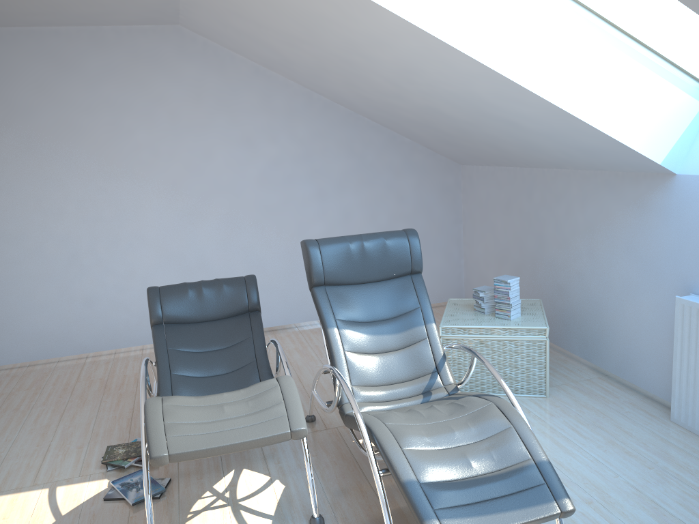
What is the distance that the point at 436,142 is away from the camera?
18.8 feet

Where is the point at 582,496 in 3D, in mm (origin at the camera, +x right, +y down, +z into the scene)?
(1172, 1179, 3043)

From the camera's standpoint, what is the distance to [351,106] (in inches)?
226

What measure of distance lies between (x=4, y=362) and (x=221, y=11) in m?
3.67

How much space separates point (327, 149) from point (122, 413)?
306cm

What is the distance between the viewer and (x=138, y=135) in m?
5.46

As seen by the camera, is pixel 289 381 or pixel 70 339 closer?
pixel 289 381

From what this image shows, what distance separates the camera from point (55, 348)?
558 cm

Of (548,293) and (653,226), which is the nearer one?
(653,226)

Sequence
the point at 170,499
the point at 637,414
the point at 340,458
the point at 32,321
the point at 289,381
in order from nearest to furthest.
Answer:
the point at 289,381
the point at 170,499
the point at 340,458
the point at 637,414
the point at 32,321

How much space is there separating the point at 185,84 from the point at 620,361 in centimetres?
430

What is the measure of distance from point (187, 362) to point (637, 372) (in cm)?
301

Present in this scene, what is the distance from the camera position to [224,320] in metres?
4.06

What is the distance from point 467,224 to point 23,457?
4.49m

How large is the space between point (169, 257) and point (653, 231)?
4.09 metres

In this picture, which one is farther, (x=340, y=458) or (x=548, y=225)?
(x=548, y=225)

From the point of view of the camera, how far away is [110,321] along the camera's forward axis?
567 cm

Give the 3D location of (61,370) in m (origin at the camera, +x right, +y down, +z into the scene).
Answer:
(-2.56, 0.96, 5.38)

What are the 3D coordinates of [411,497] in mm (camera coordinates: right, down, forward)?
(244, 929, 2392)

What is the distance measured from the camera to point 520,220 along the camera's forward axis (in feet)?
17.6

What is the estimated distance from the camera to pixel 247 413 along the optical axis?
2.67 m

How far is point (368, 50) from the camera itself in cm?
378

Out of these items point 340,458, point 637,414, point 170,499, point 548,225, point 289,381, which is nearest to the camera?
point 289,381
